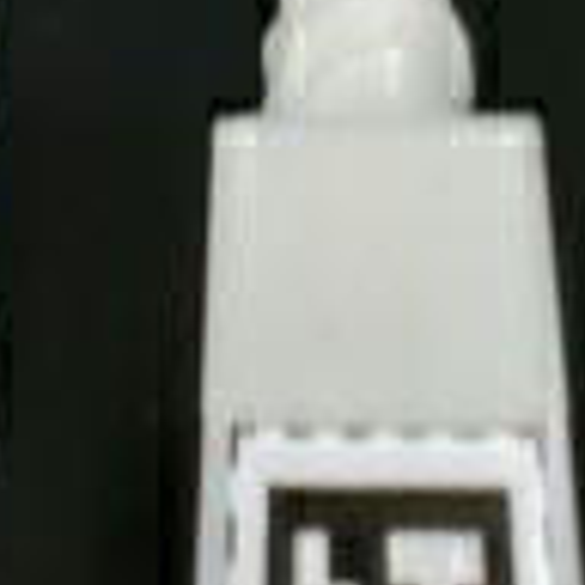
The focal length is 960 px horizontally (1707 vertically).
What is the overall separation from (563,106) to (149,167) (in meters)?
0.055

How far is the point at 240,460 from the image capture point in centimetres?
7.2

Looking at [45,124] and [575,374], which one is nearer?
[575,374]

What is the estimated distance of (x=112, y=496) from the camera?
11.4 centimetres

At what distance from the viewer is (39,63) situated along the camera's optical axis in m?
0.139

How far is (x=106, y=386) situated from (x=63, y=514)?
11 mm

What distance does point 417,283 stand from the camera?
76mm

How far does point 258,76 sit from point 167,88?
0.042 ft

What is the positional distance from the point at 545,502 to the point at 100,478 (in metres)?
0.061

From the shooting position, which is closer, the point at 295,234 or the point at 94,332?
the point at 295,234

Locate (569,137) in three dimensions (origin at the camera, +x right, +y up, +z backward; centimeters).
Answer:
(3.6, 1.1, -12.5)

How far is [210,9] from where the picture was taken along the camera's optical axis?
139 millimetres

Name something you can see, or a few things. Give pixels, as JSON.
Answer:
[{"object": "tagged leg", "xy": [386, 393]}]

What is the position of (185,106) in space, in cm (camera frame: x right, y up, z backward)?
(-1.5, 1.4, -13.3)

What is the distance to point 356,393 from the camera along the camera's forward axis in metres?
0.073

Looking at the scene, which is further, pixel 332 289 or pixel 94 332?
pixel 94 332

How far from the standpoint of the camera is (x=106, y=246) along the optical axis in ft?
0.414

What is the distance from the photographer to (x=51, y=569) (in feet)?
0.365
